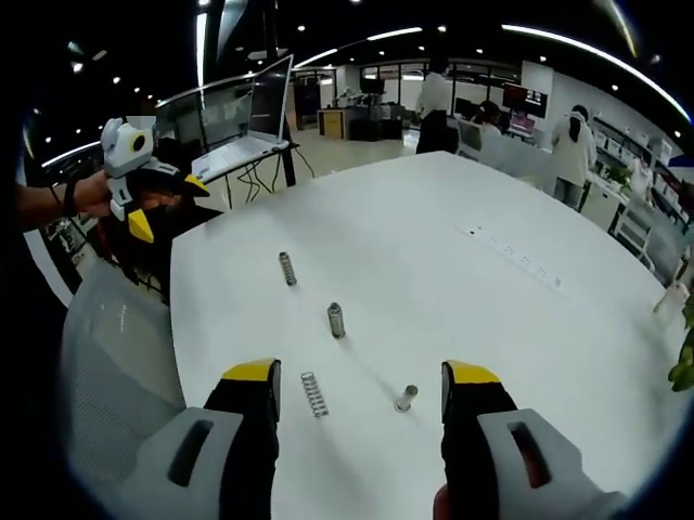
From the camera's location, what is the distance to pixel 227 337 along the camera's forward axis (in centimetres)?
27.3

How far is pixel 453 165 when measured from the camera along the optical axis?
817 mm

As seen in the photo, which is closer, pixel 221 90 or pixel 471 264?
pixel 471 264

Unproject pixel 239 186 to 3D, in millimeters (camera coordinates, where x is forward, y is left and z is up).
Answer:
(2656, 1559, 1045)

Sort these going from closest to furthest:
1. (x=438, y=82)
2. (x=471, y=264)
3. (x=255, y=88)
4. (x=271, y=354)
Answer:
1. (x=271, y=354)
2. (x=471, y=264)
3. (x=255, y=88)
4. (x=438, y=82)

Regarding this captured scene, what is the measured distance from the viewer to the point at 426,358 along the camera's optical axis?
9.81 inches

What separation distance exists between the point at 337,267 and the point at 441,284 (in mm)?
169

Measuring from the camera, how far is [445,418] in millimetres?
78

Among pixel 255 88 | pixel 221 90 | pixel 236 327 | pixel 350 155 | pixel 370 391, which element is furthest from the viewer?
pixel 221 90

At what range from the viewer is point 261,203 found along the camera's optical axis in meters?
0.584

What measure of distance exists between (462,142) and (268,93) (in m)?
2.269

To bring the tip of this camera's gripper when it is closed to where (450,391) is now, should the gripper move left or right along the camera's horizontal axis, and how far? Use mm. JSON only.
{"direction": "right", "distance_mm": 36}

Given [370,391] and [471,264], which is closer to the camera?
[370,391]

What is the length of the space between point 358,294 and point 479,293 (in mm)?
189

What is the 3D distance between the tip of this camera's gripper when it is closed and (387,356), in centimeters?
14.0

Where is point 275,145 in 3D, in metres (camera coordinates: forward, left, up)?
(0.497, 0.201, 0.300)

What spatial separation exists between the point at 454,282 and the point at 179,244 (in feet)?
2.052

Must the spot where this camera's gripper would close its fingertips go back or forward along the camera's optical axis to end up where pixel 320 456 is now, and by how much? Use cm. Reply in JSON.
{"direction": "forward", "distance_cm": 4.1}

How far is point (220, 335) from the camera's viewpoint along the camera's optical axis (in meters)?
0.275

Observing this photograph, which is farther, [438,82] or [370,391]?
[438,82]

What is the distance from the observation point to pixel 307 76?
430.3 cm

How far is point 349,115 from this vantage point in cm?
421.6

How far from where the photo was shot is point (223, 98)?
3987mm

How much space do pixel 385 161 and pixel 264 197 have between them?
479 millimetres

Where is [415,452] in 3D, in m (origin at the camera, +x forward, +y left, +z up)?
(0.166, -0.059, -0.186)

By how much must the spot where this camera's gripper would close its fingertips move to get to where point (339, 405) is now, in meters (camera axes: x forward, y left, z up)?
(0.085, 0.021, -0.087)

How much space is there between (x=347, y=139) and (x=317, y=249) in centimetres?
490.1
